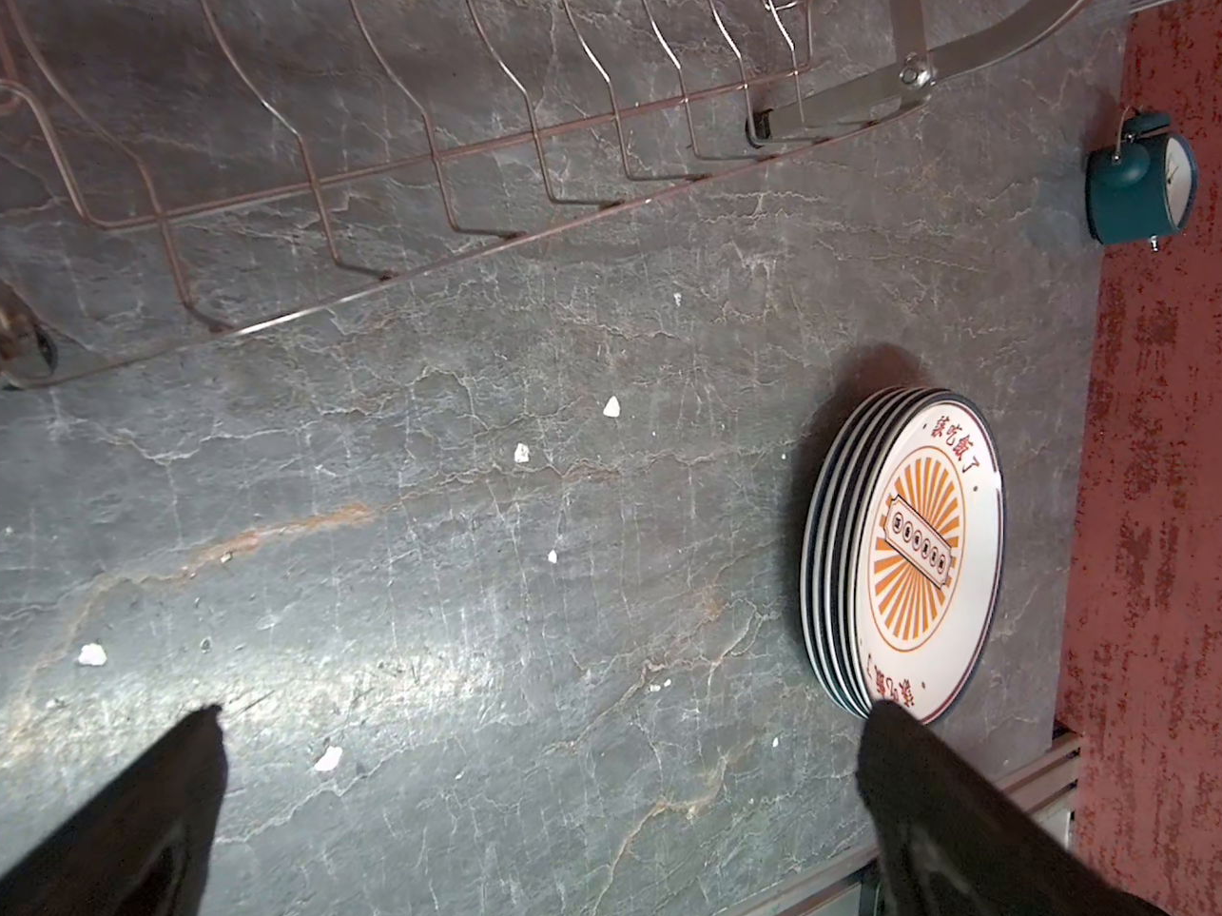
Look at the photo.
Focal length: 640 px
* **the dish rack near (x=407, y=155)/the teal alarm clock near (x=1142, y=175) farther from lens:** teal alarm clock
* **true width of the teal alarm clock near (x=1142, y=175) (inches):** 4.0
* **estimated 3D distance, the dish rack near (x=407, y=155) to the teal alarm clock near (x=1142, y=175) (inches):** 25.6
